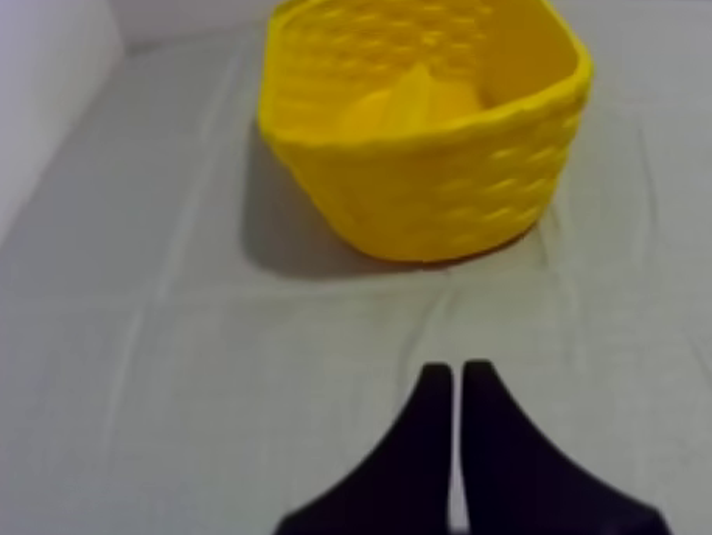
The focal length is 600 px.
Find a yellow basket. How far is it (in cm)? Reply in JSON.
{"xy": [428, 184], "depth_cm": 31.0}
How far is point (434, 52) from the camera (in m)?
0.484
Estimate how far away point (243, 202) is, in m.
0.447
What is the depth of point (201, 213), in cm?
44.4
